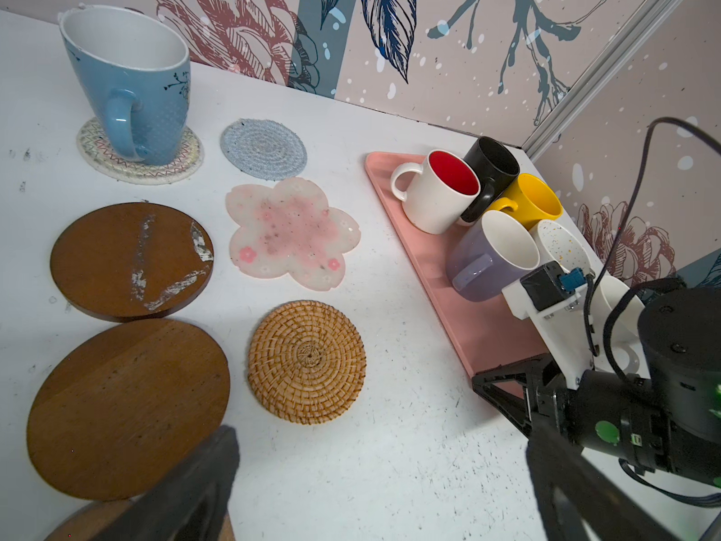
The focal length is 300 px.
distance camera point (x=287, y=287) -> 0.317 metres
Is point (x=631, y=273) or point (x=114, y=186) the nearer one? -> point (x=114, y=186)
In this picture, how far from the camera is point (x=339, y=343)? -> 0.300 metres
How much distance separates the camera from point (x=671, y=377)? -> 0.150 metres
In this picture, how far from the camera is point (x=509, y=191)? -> 0.422 metres
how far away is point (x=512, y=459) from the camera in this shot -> 0.307 metres
